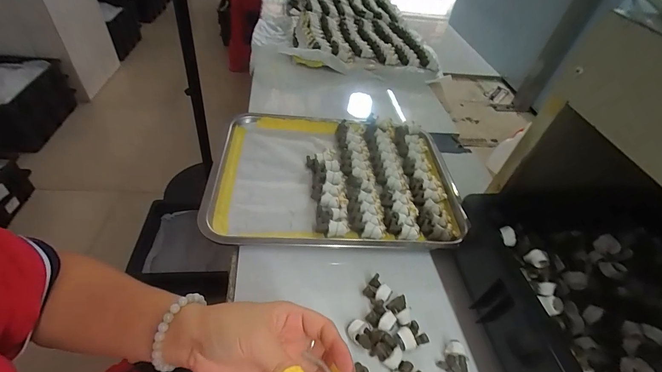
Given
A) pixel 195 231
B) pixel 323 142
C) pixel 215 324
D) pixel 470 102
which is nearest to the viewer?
pixel 215 324

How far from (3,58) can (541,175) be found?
2.576 meters

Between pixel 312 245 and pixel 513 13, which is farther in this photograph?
pixel 513 13

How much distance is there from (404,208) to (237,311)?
10.06 inches

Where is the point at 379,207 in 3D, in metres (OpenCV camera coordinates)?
(0.066, 0.030, 0.429)

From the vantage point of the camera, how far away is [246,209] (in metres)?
0.417

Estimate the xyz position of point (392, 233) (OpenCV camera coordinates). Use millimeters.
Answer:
(80, 60, 406)

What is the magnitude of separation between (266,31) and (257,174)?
1.842 ft

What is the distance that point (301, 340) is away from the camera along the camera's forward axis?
0.268 meters

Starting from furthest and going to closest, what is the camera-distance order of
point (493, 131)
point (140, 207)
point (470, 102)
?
point (140, 207)
point (470, 102)
point (493, 131)

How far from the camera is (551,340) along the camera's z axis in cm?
31.2

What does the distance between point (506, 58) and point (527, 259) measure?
1065mm

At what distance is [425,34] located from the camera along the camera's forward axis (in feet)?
3.783

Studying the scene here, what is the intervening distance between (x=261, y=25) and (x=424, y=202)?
26.17 inches

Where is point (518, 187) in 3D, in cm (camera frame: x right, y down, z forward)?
(21.4, 0.2, 36.2)

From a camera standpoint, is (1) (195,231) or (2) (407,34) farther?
(1) (195,231)

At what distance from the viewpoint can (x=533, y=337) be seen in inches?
12.80

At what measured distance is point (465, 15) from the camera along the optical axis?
3.652 feet

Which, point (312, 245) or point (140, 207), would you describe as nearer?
point (312, 245)

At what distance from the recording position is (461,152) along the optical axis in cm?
58.0

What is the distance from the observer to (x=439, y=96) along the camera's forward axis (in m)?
0.733

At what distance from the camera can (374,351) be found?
308 millimetres

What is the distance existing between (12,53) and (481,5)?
7.761ft
